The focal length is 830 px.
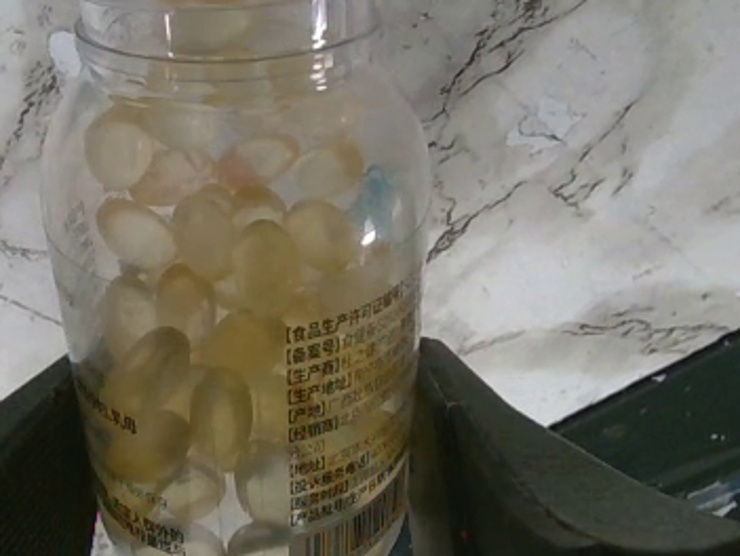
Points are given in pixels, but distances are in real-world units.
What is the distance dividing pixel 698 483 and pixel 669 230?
114mm

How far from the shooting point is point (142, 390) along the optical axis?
102mm

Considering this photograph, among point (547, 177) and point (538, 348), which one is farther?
point (538, 348)

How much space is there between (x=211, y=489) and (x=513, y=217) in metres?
0.108

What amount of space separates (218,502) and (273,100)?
5.3 cm

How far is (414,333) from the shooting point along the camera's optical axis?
12.1 centimetres

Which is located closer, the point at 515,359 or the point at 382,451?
the point at 382,451

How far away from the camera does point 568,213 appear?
0.192 meters

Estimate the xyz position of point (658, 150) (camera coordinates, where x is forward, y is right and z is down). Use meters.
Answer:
(0.181, 0.061, -0.027)

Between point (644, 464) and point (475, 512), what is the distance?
0.617ft

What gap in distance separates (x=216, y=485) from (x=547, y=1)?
0.348 ft

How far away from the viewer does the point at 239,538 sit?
112 mm

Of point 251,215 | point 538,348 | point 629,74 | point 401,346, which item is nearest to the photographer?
point 251,215

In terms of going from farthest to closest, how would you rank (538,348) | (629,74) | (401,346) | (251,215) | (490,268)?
(538,348), (490,268), (629,74), (401,346), (251,215)

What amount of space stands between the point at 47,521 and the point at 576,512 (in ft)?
0.218

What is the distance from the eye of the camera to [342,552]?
120 millimetres

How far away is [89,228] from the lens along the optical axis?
0.314 ft

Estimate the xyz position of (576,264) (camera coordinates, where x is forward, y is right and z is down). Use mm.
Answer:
(203, 49, -3)

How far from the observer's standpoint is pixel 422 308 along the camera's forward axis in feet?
0.697

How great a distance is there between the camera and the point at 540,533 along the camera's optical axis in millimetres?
71

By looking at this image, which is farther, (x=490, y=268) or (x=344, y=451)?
(x=490, y=268)

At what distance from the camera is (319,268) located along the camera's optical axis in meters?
0.098

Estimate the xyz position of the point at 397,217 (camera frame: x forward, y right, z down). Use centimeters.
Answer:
(10.4, 0.3, -0.8)
